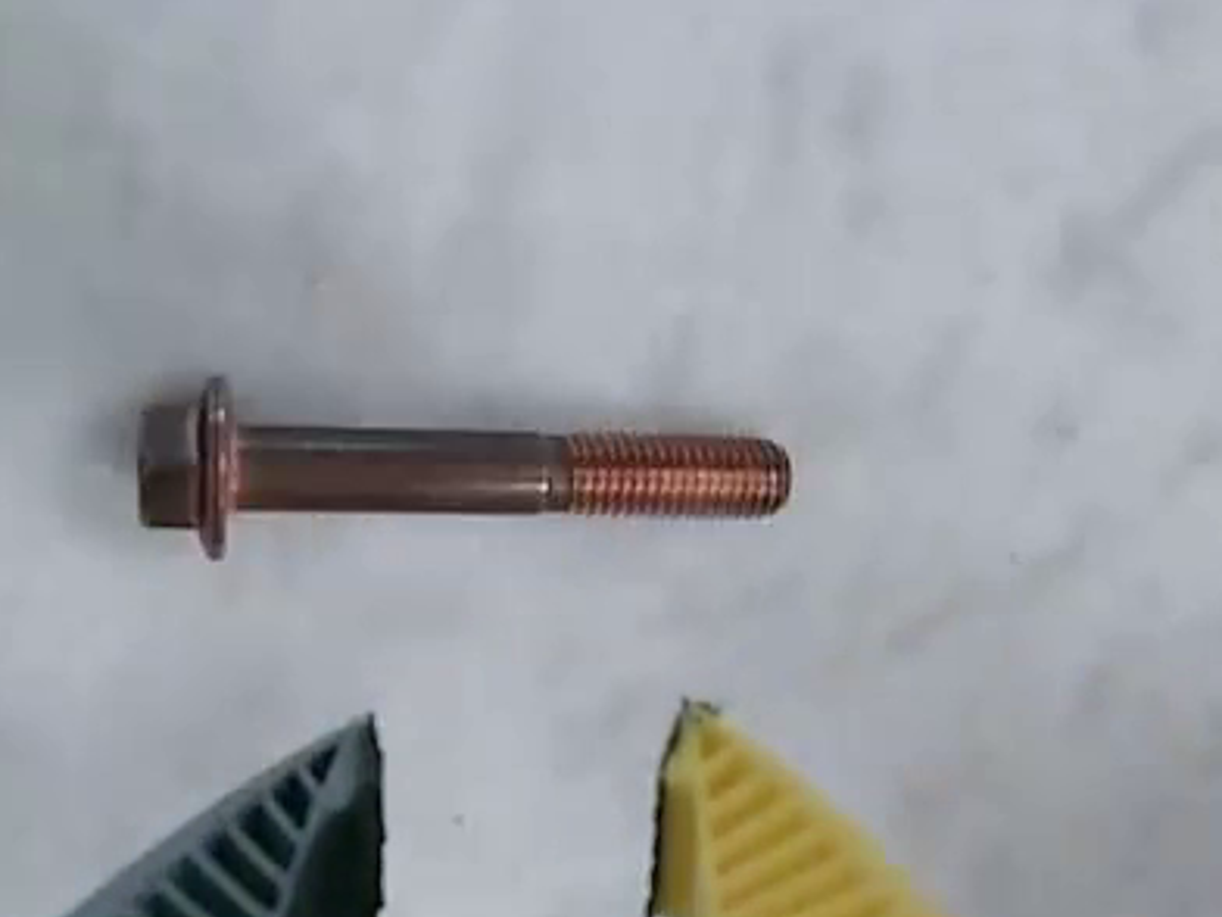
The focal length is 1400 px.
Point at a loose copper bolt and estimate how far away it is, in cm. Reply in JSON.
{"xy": [462, 466], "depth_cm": 17.2}
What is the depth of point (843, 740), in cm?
19.1
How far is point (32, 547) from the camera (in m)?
0.174
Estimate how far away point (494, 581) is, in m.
0.182
